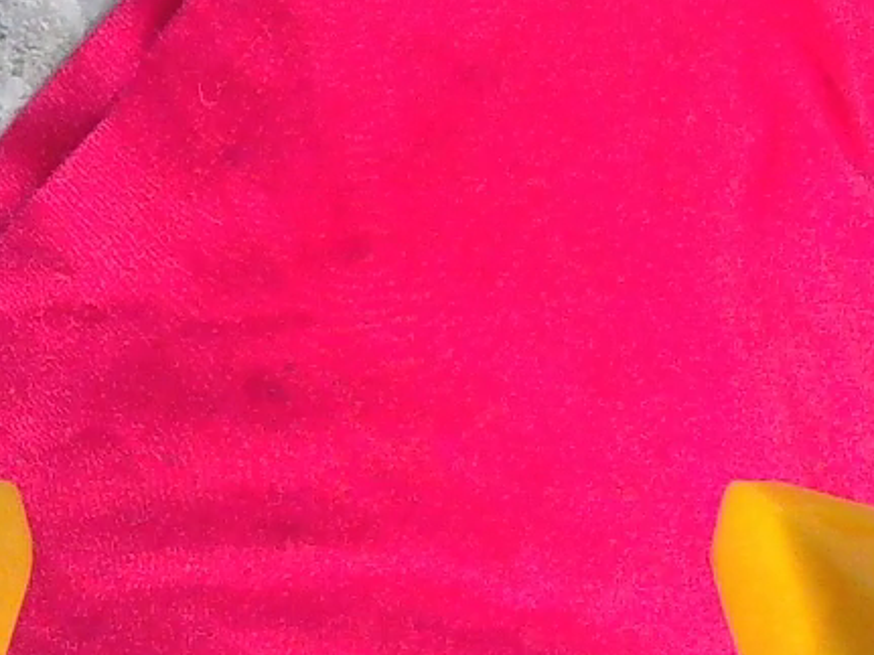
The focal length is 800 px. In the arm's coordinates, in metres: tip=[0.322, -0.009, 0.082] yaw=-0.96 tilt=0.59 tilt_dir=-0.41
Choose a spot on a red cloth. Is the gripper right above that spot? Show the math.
Red cloth: pixel (514, 187)
Spot straight below the gripper: (191, 367)
Offset right in the picture ≈ 0.077 m
Offset up in the picture ≈ 0.030 m
Picture right, in the arm's axes = (cos(yaw), sin(yaw)) = (cos(-0.96), sin(-0.96)) = (0.574, -0.819)
Picture up, in the arm's axes = (-sin(yaw), cos(yaw)) = (0.819, 0.574)
Move = offset right × picture right + offset up × picture up = 0.077 × (0.574, -0.819) + 0.030 × (0.819, 0.574) = (0.069, -0.046) m
Target = tip + move = (0.322, -0.009) + (0.069, -0.046) = (0.391, -0.055) m
Length of the move = √(0.069² + (-0.046)²) = 0.083 m
Lined up (within 0.02 m)? 0.083 ≥ 0.02, so no
